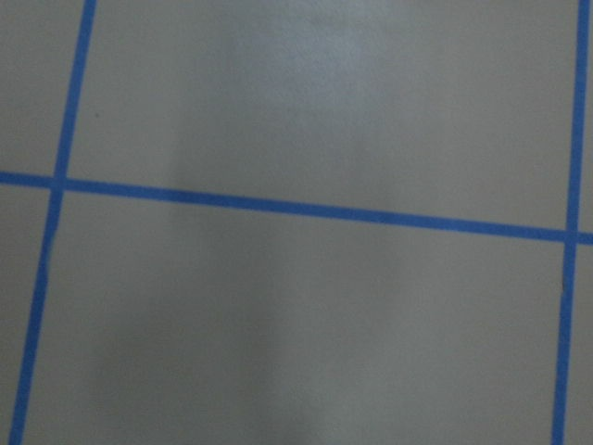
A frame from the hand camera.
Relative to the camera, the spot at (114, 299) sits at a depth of 12.7 in.
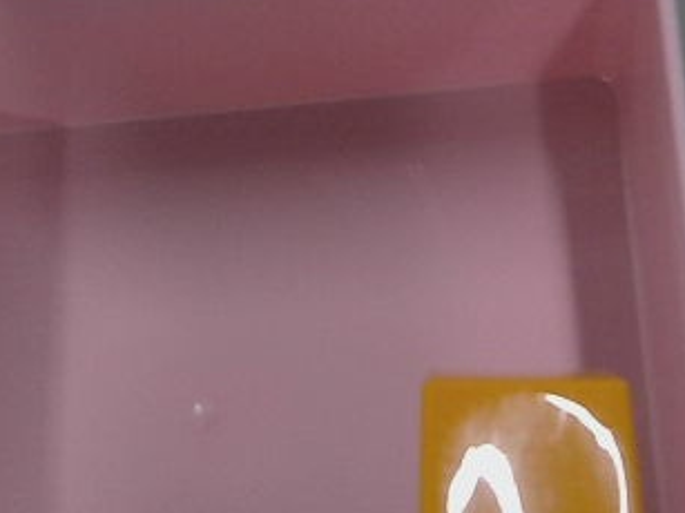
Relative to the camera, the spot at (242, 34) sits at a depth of 13.0 in.
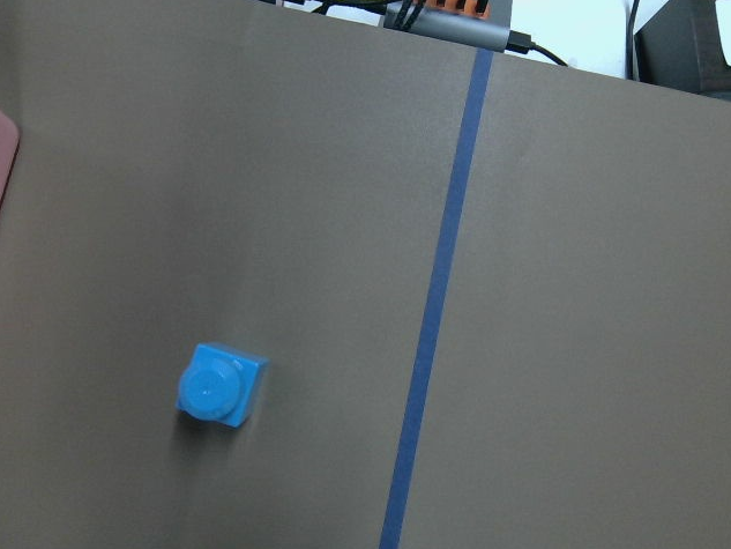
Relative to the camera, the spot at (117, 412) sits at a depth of 11.2 in.
